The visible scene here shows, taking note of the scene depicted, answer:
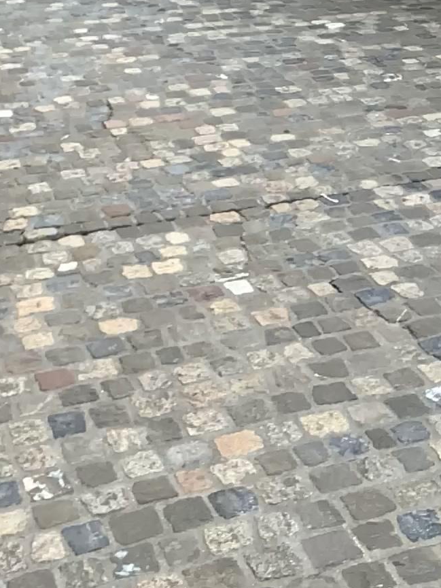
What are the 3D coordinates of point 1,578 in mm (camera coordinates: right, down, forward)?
(-412, 534, 2066)

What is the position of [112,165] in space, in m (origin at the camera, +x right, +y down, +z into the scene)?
(-0.39, -0.47, 3.99)

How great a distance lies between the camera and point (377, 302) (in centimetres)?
298

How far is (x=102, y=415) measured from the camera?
2538 mm

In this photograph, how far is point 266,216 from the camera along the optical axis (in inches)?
139

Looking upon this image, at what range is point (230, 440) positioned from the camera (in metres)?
2.44

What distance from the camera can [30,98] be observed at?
187 inches

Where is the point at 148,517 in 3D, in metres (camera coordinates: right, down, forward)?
(-0.15, 0.45, 2.21)

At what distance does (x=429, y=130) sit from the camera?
4278 mm

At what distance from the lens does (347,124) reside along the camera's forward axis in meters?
4.35

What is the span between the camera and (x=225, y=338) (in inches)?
111

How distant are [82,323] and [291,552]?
1045 mm

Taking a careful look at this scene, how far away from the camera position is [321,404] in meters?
2.56
